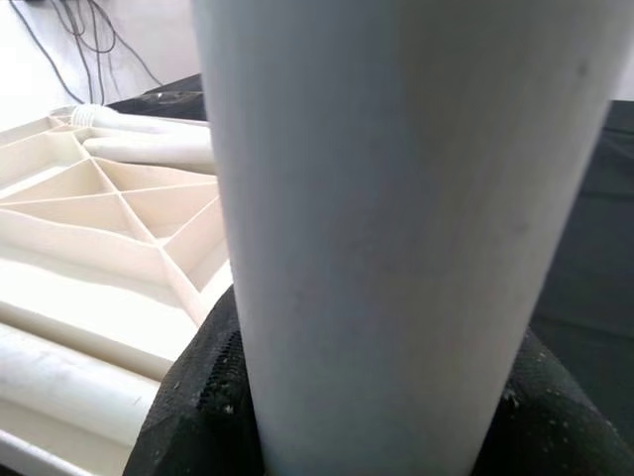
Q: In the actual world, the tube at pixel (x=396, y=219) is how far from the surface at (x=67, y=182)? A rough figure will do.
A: about 32 centimeters
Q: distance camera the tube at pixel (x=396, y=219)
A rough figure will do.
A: about 4 centimeters
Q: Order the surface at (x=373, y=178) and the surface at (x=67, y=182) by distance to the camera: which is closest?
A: the surface at (x=373, y=178)
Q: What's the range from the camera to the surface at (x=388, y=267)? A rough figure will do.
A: about 5 centimeters
